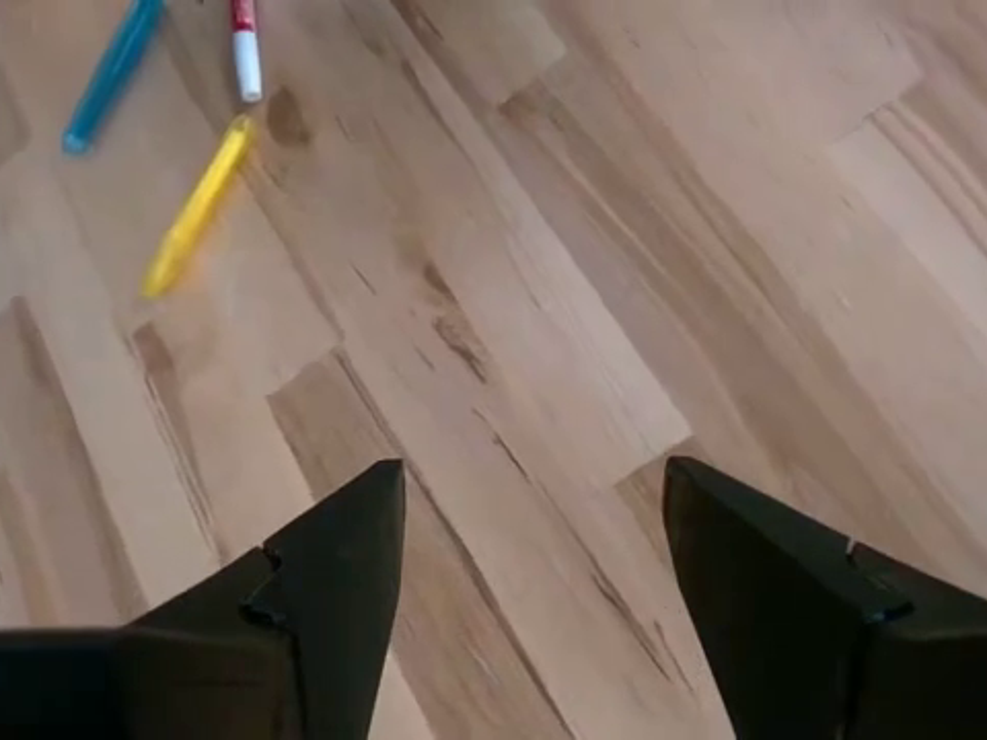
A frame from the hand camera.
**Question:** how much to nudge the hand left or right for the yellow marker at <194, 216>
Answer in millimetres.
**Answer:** 134 left

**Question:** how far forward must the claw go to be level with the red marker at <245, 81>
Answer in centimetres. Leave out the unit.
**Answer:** 22.0

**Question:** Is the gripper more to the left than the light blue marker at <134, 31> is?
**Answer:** No

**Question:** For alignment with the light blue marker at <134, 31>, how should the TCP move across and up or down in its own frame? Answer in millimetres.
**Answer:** 174 left, 96 up

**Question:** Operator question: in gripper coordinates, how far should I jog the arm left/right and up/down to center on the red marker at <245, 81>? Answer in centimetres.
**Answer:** 11.3 left, 7.2 up

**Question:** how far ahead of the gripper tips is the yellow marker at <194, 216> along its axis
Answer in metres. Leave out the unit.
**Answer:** 0.195

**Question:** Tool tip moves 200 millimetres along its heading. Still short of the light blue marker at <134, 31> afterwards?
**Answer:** Yes

